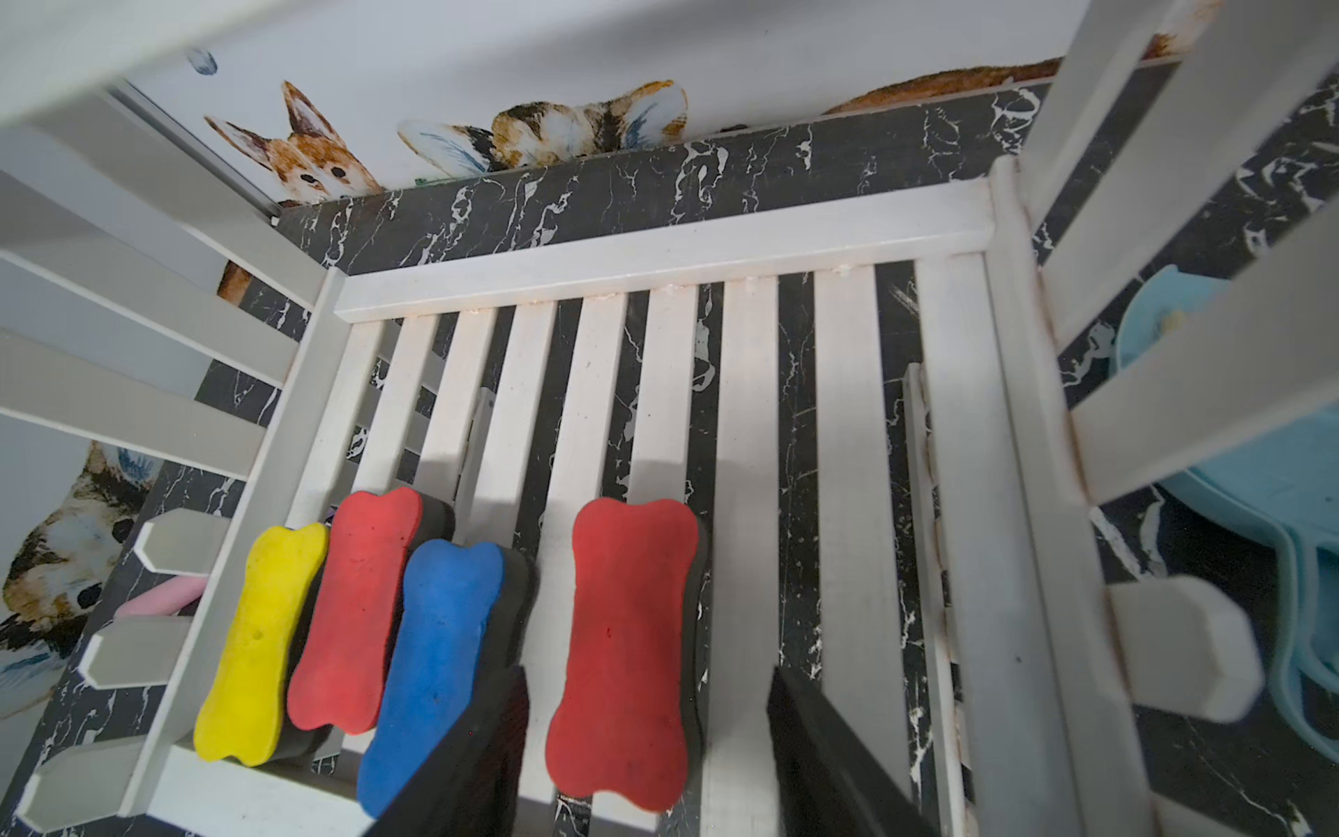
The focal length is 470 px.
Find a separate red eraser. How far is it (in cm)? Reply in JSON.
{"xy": [625, 739], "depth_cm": 11.4}
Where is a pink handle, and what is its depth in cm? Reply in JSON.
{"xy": [174, 591], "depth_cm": 38.0}
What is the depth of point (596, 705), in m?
0.12
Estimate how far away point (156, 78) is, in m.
0.47
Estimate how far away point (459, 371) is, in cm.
20.3
